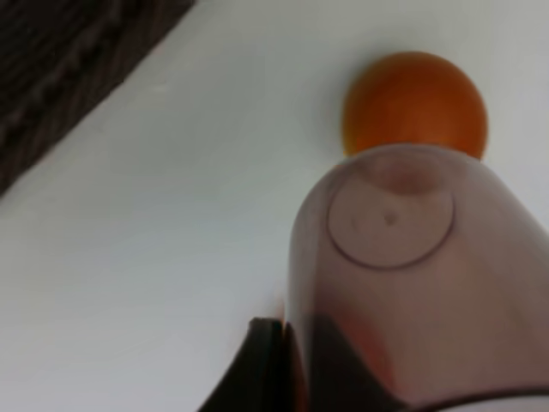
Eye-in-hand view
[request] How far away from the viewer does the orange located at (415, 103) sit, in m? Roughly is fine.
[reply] 0.22 metres
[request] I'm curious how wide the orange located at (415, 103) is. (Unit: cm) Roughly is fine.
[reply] 6 centimetres
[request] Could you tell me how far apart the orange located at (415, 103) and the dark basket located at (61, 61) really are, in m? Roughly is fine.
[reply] 0.17 metres
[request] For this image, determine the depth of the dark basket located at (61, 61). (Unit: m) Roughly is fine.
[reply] 0.26 metres
